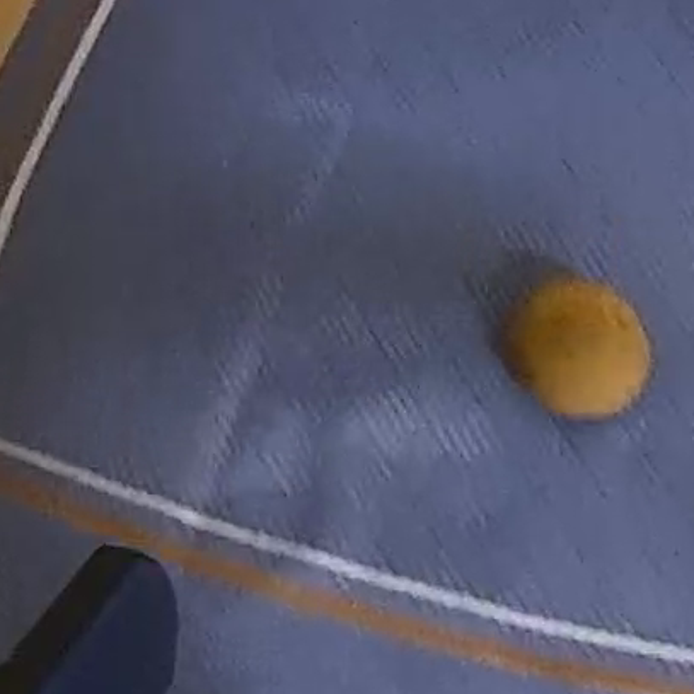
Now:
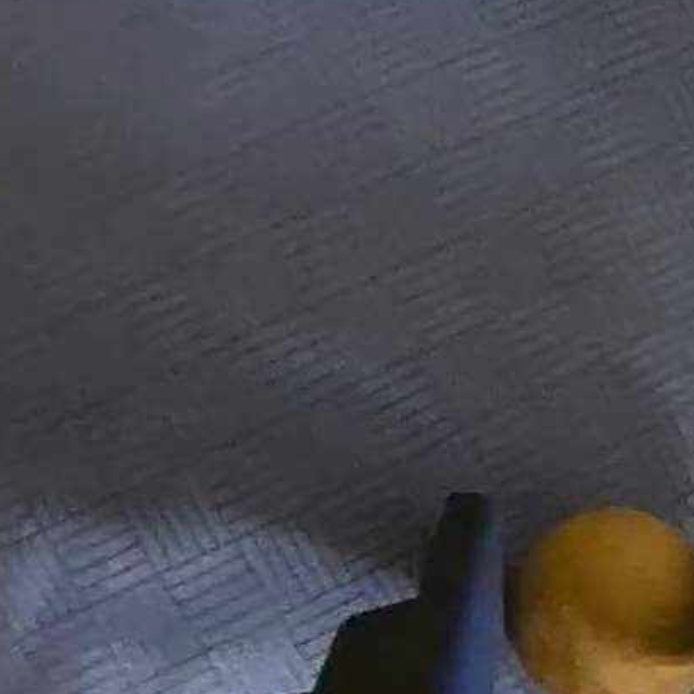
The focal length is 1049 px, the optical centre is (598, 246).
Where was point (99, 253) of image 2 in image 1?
[289, 174]
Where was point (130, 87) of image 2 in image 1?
[304, 82]
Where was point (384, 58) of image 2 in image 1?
[459, 56]
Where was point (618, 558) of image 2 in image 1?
[600, 307]
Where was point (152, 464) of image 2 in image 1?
[322, 290]
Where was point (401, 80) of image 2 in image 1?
[470, 68]
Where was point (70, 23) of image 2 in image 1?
[265, 49]
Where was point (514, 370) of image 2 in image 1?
[546, 228]
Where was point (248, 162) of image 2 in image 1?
[378, 119]
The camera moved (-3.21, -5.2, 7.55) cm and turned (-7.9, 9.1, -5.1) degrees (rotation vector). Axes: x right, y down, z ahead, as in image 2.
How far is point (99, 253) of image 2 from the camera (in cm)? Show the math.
In image 1: (289, 174)
Lens distortion: too large to triangulate
Depth ≈ 12.2 cm
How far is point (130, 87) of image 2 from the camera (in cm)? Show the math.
In image 1: (304, 82)
Lens distortion: too large to triangulate
Depth ≈ 12.8 cm
